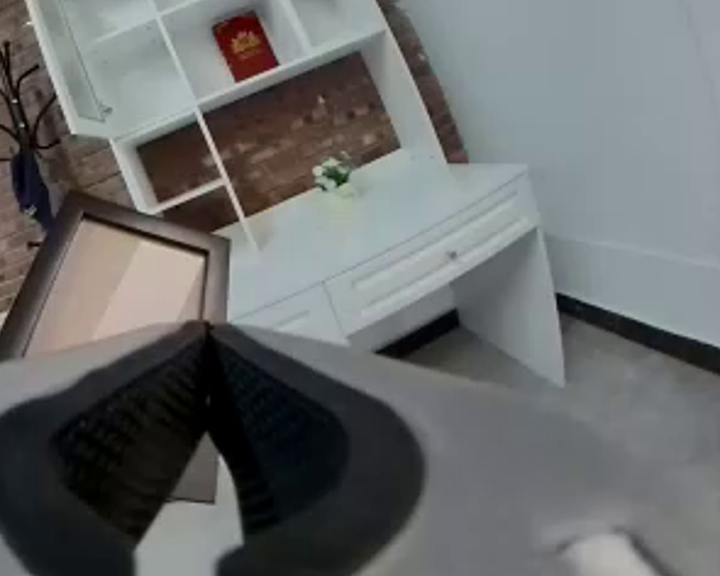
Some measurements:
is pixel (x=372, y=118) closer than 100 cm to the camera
Nope

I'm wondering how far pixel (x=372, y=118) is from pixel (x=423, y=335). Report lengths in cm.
~102.4 cm

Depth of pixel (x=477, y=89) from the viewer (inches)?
~55.6 in

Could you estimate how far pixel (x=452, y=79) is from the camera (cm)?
~149.5 cm

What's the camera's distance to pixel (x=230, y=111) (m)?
~1.284 m

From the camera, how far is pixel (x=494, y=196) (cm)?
~102.0 cm

